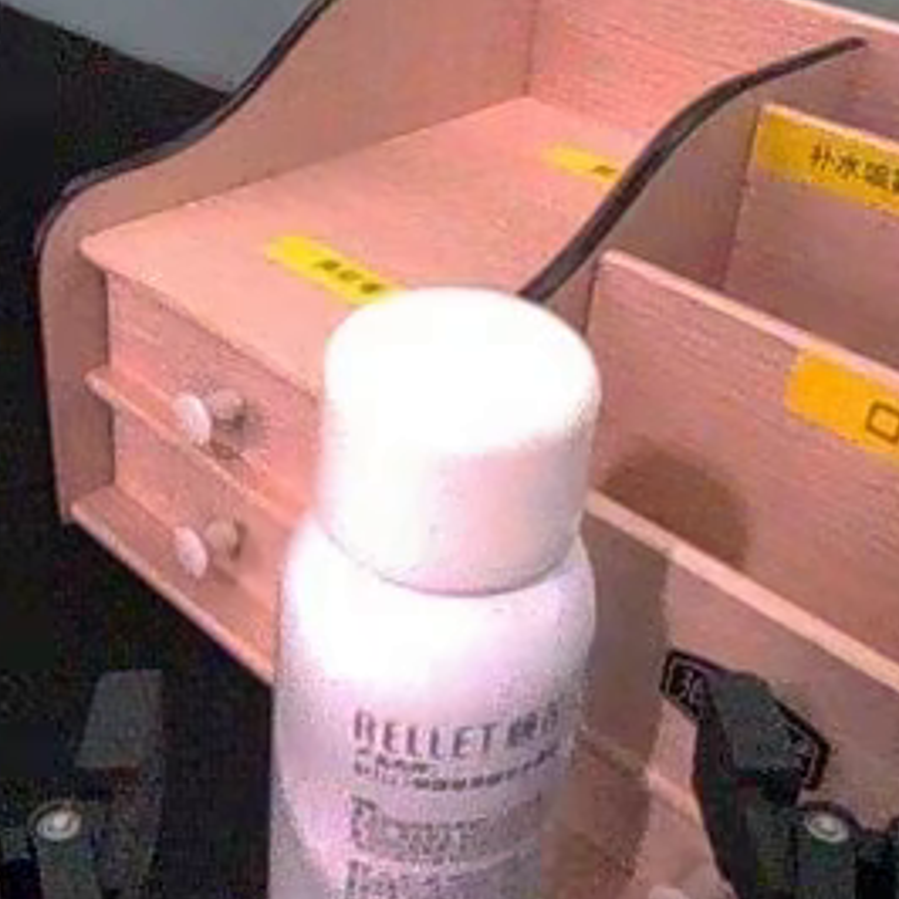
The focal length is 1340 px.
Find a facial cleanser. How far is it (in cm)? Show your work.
Location: (427, 664)
Opposite edges: (279, 639), (589, 654)
Span in the image = √((589 − 279)² + (654 − 639)²) = 310 px
Real span ≈ 4.1 cm
Depth = focal length × real span / span in the image = 1340 × 4.1 / 310 = 17.7 cm
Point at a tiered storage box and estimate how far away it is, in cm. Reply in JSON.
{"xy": [414, 211], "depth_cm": 35.2}
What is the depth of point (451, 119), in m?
0.410
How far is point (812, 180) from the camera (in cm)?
31.0
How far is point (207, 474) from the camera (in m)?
0.326
